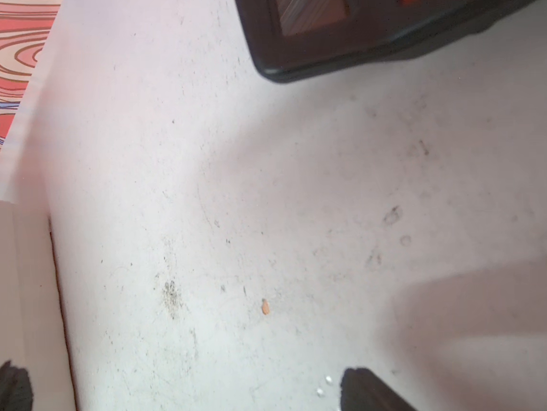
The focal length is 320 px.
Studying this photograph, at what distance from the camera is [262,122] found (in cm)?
15.8

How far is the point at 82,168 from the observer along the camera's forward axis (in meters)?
0.284

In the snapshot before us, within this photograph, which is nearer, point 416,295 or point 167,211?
point 416,295

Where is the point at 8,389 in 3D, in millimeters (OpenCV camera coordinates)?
(-68, 45, 69)

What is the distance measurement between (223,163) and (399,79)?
0.085 metres

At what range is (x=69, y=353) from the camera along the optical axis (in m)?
0.279

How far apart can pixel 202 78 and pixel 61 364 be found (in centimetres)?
27.1

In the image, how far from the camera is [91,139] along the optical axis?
0.899 ft

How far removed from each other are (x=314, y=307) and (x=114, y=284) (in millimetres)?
170

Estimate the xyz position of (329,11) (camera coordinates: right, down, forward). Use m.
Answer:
(0.015, -0.055, 0.106)

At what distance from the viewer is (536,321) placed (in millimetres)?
103

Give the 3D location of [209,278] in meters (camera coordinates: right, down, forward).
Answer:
(-0.036, 0.037, 0.172)

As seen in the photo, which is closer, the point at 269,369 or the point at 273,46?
the point at 273,46

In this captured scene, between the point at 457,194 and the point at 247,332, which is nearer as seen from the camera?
the point at 457,194

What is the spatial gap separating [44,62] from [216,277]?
430 millimetres

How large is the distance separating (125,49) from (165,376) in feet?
0.761

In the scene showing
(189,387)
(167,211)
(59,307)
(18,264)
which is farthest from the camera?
(59,307)

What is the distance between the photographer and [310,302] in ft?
0.454

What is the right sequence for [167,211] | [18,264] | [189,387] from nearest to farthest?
1. [189,387]
2. [167,211]
3. [18,264]

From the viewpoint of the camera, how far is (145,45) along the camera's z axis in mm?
225

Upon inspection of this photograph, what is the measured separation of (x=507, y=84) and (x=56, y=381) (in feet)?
1.129

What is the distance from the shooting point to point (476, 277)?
0.361 ft

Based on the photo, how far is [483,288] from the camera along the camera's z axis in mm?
109
